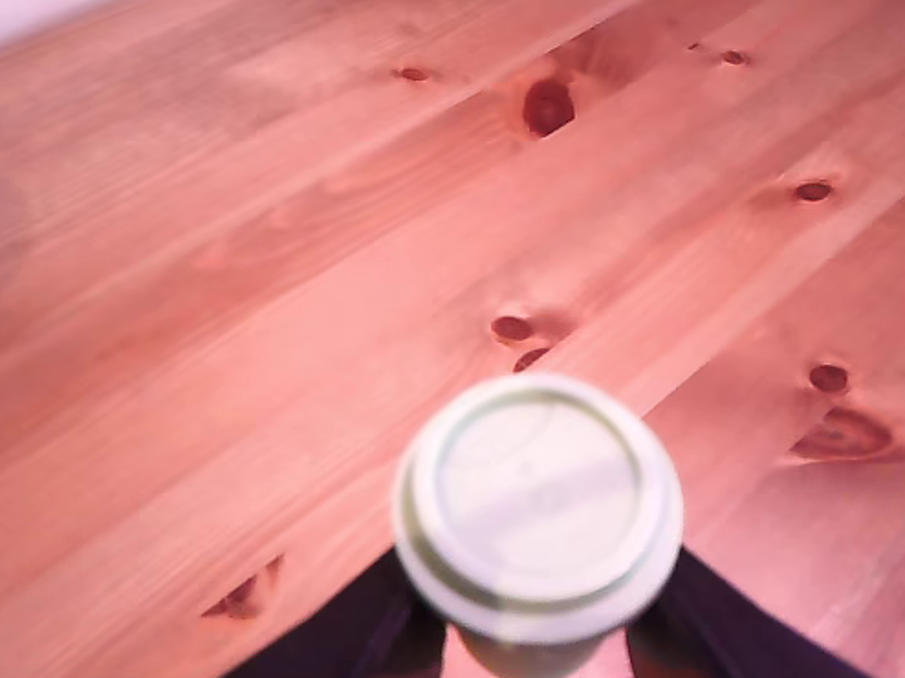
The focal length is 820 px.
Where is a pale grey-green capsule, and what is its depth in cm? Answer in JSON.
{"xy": [537, 506], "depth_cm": 9.2}
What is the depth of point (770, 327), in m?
0.349
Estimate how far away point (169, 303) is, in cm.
34.5
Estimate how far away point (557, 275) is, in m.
0.361
